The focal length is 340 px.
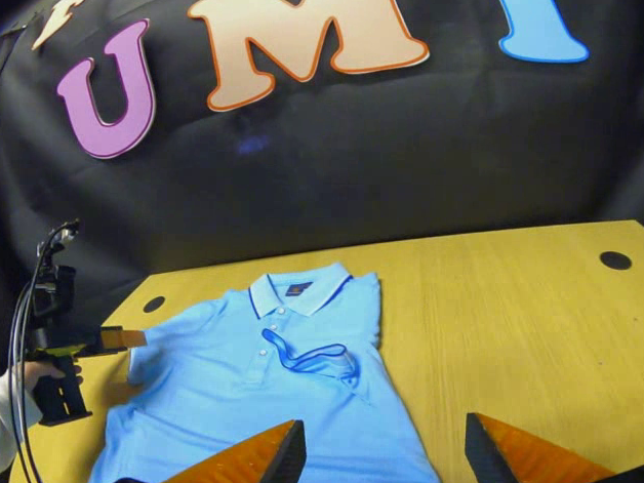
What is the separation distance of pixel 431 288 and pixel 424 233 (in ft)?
0.569

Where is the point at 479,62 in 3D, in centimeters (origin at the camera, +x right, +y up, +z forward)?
(22.2, 33.0, 40.0)

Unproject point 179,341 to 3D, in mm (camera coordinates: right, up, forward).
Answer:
(-222, -162, 447)

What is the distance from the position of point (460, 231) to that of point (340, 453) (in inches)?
17.52

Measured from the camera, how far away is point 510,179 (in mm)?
471

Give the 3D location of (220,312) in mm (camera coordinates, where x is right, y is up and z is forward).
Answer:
(-161, -119, 487)

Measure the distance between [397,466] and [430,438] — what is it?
0.127 feet

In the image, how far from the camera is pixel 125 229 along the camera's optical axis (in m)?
0.665

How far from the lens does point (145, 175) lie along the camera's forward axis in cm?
59.2

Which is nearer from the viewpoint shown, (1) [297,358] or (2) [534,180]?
(1) [297,358]

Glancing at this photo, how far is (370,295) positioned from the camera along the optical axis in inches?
15.97

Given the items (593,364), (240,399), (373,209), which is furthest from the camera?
(373,209)

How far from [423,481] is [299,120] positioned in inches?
21.47

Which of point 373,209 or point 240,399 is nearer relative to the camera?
point 240,399

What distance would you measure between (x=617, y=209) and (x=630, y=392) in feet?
1.503

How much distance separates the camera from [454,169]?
48.7 centimetres

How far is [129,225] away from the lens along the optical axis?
25.87 inches

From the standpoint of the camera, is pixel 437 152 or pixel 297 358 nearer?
pixel 297 358

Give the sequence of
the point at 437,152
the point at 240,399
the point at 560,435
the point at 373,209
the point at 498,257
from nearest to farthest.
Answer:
1. the point at 560,435
2. the point at 240,399
3. the point at 498,257
4. the point at 437,152
5. the point at 373,209

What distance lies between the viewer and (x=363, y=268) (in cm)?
49.6

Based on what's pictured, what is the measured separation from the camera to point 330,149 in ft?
1.686

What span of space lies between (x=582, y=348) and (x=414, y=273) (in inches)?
9.97

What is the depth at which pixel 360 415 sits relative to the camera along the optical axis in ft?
0.833
